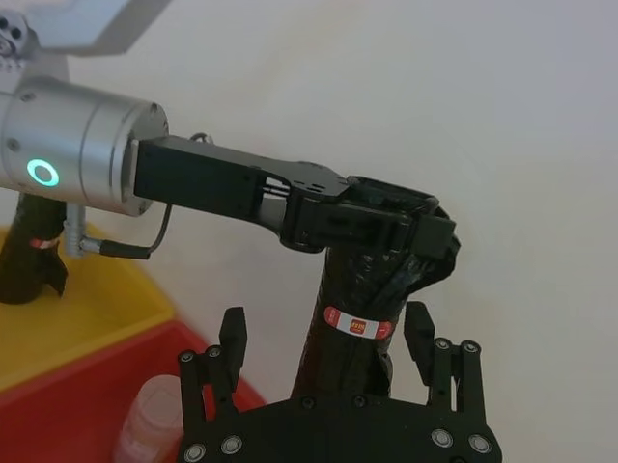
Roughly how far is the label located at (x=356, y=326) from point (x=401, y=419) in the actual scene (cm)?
The straight-line distance between the label located at (x=356, y=326) and point (x=401, y=419) is 8.4 centimeters.

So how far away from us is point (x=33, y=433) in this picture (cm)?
The estimated depth of point (x=33, y=433) from the camera is 29.6 centimeters.

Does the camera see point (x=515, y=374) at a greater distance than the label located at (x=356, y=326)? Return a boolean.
true

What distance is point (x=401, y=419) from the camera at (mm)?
From the lens, point (x=401, y=419) is about 106 millimeters away.

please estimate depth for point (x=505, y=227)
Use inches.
Looking through the camera, point (x=505, y=227) is about 10.9 inches away.

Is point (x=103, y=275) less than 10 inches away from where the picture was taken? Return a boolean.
false

